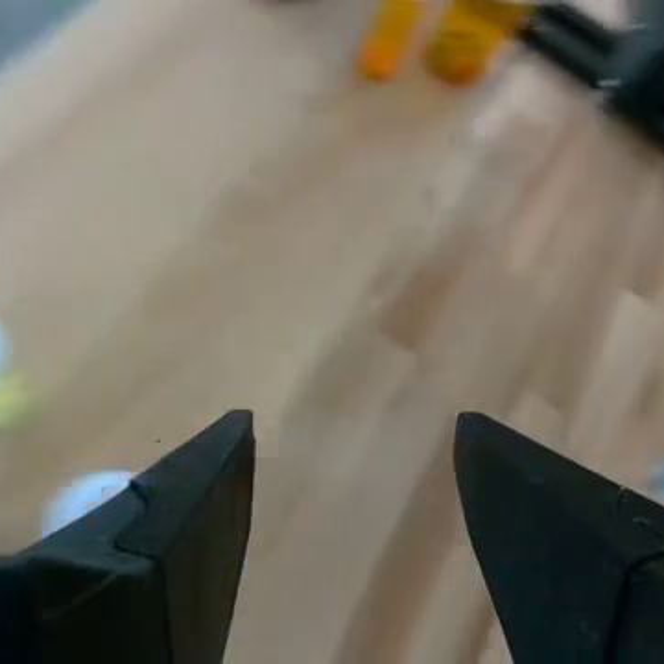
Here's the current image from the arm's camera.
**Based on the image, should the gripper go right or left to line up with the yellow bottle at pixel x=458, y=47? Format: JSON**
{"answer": "right"}

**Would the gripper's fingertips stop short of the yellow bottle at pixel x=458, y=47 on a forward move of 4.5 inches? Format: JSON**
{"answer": true}

